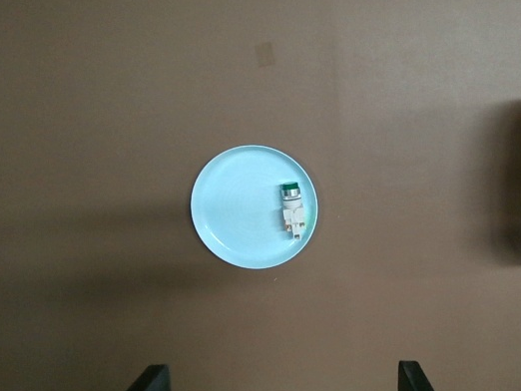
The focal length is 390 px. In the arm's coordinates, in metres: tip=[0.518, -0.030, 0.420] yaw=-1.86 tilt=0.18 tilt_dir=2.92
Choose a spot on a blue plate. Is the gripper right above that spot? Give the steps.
Blue plate: pixel (235, 203)
Where the gripper would land: (299, 196)
Gap right in the image ≈ -0.097 m
Gap up in the image ≈ -0.014 m
Image right, in the arm's axes = (cos(yaw), sin(yaw)) = (cos(-1.86), sin(-1.86)) = (-0.285, -0.958)
Image up, in the arm's axes = (-sin(yaw), cos(yaw)) = (0.958, -0.285)
Move = gap right × image right + gap up × image up = -0.097 × (-0.285, -0.958) + (-0.014) × (0.958, -0.285) = (0.014, 0.097) m
Target = tip + move = (0.518, -0.030) + (0.014, 0.097) = (0.532, 0.067) m
Distance to move = √(0.014² + 0.097²) = 0.098 m
Lined up (within 0.02 m)? 0.098 ≥ 0.02, so no
